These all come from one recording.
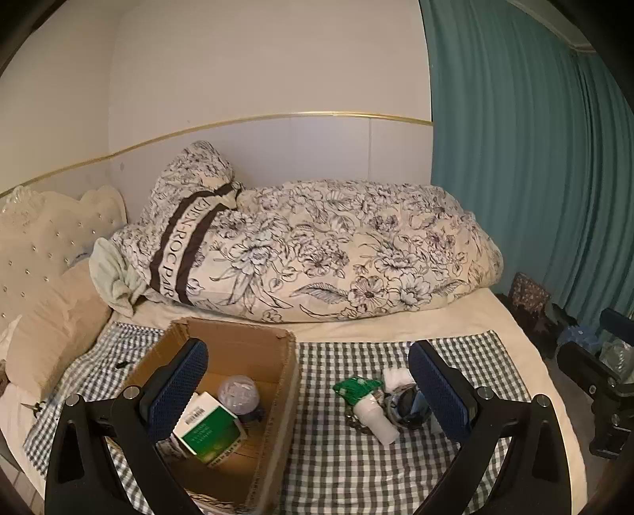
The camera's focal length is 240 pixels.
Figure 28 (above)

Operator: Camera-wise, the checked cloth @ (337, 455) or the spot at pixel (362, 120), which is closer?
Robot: the checked cloth @ (337, 455)
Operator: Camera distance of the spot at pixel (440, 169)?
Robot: 1098 mm
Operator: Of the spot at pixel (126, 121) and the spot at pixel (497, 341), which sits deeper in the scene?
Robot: the spot at pixel (126, 121)
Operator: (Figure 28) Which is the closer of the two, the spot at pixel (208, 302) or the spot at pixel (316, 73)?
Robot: the spot at pixel (208, 302)
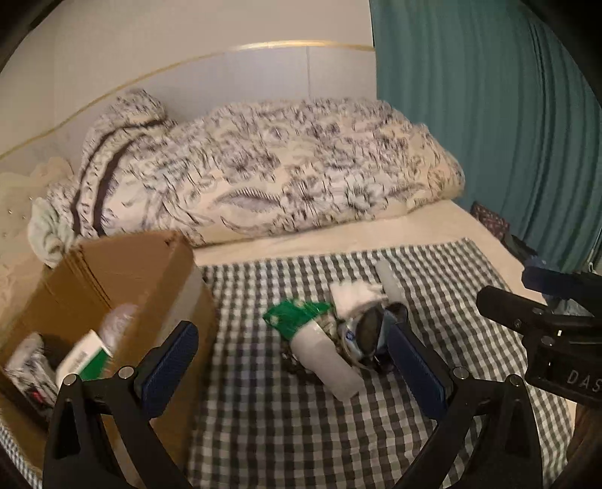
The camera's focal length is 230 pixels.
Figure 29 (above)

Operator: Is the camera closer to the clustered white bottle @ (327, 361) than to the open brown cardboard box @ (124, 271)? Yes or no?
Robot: yes
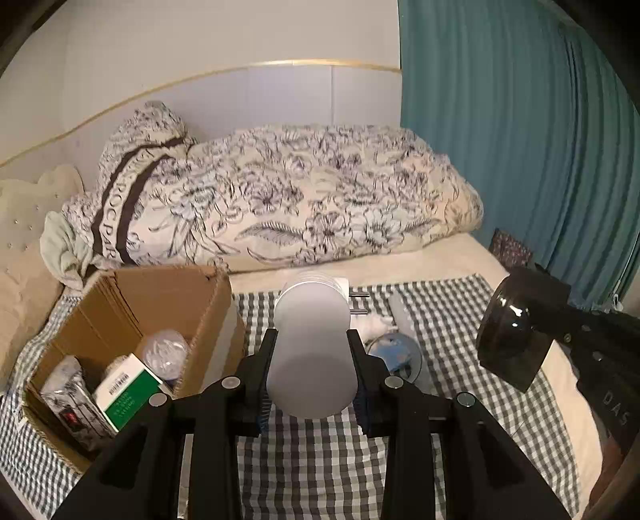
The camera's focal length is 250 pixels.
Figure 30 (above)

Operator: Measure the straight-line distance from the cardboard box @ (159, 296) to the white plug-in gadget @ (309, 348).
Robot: 320 mm
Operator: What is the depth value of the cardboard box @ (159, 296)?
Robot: 318 mm
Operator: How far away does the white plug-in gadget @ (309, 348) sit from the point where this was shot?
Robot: 88 mm
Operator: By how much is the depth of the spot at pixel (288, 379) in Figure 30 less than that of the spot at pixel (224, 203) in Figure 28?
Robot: 662 mm
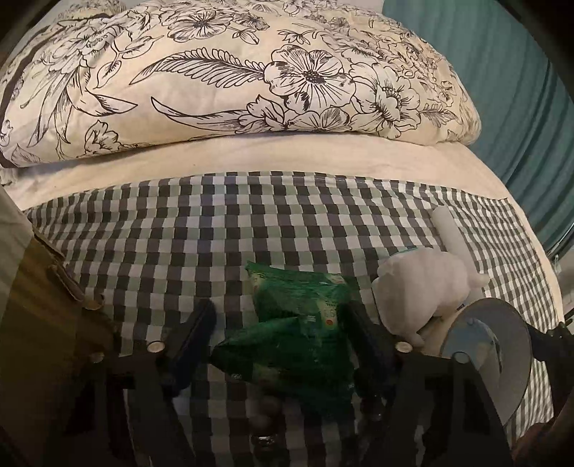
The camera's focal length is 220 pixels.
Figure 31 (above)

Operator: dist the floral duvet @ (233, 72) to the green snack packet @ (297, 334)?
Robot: 226 mm
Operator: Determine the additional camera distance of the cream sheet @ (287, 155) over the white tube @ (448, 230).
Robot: 54 mm
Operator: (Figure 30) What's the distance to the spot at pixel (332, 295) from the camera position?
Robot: 127 mm
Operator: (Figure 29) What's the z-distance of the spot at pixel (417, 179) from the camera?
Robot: 484 mm
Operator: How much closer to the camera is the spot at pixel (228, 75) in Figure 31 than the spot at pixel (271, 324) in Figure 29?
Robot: 131 mm
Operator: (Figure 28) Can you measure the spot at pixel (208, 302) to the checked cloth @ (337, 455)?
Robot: 451 mm
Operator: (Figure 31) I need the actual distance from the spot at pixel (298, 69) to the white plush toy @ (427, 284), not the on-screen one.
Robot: 228 mm
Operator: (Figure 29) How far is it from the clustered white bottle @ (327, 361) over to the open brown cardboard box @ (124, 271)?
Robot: 287 mm
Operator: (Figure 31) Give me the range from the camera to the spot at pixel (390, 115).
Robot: 228 mm
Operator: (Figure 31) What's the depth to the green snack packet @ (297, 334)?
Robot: 86 mm
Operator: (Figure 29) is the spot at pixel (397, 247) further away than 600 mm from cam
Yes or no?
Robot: no
